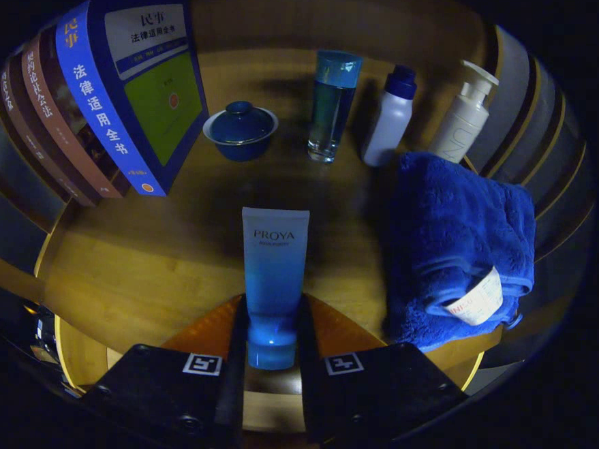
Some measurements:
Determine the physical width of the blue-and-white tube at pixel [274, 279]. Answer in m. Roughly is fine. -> 0.03 meters
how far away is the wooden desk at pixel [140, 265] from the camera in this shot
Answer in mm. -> 166 millimeters
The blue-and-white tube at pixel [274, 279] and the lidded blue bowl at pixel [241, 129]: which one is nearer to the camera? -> the blue-and-white tube
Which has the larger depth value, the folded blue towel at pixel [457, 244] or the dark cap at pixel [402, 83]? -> the dark cap
